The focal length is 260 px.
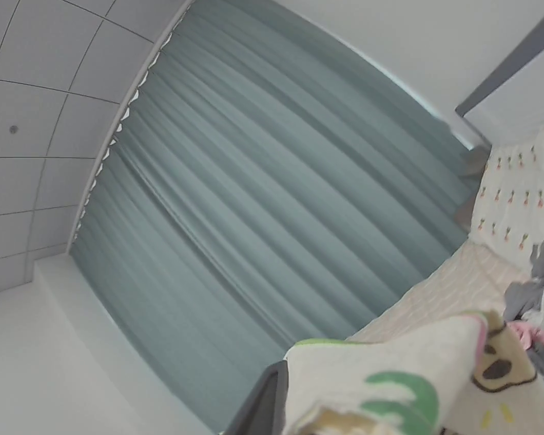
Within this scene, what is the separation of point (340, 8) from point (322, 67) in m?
0.493

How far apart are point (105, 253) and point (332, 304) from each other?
90.65 inches

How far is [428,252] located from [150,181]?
212.8 cm

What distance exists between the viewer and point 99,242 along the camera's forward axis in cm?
253.3

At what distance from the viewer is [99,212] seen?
2.474 metres

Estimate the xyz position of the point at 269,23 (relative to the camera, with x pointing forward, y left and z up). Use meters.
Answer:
(1.580, 0.031, 1.321)

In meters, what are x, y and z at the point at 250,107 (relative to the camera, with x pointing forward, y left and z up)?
(1.707, 0.146, 0.735)

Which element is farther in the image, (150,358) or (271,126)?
(150,358)

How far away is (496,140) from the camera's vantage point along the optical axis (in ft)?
2.707

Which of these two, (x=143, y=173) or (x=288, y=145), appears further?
(x=143, y=173)

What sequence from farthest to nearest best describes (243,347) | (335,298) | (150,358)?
(150,358) → (243,347) → (335,298)

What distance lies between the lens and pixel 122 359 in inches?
92.73

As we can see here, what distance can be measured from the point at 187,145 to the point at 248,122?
538mm

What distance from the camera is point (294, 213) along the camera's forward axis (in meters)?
1.680

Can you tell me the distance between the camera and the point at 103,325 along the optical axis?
2.496 metres

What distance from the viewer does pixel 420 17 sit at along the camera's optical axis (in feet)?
2.059

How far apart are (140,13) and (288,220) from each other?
1.905 meters

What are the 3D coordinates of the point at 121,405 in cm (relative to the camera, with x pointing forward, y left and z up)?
(209.5, 152.8, -186.0)

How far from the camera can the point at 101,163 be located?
236.5cm

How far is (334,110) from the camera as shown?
59.34 inches

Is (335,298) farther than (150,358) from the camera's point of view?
No

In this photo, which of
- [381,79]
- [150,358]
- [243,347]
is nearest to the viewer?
[381,79]

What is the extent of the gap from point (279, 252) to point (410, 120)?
1.145 metres
